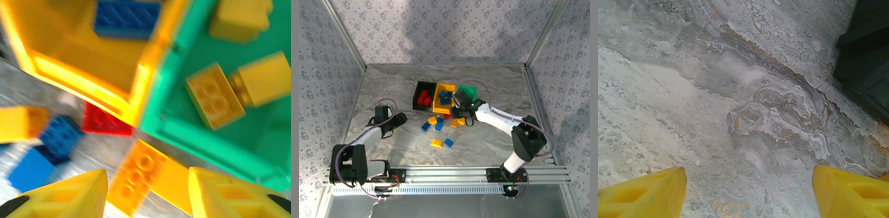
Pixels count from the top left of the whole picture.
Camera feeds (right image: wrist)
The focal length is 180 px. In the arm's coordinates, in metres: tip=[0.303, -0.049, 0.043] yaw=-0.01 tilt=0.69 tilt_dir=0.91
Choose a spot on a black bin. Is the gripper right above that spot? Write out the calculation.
Black bin: at (867, 59)
Spot straight below the gripper: (727, 164)
Error right in the image ~ 0.110 m
Error up in the image ~ 0.081 m
Image right, in the arm's axes = (cos(yaw), sin(yaw)) = (cos(-0.01), sin(-0.01)) = (1.000, -0.010)
Image up, in the arm's axes = (-sin(yaw), cos(yaw)) = (0.010, 1.000)
Move = error right * image right + error up * image up = 0.110 * (1.000, -0.010) + 0.081 * (0.010, 1.000) = (0.111, 0.080) m
Target = tip + move = (0.303, -0.049) + (0.111, 0.080) = (0.414, 0.031) m
Distance to move = sqrt(0.111**2 + 0.080**2) = 0.137 m
Lined up (within 0.02 m)? 0.137 >= 0.02, so no
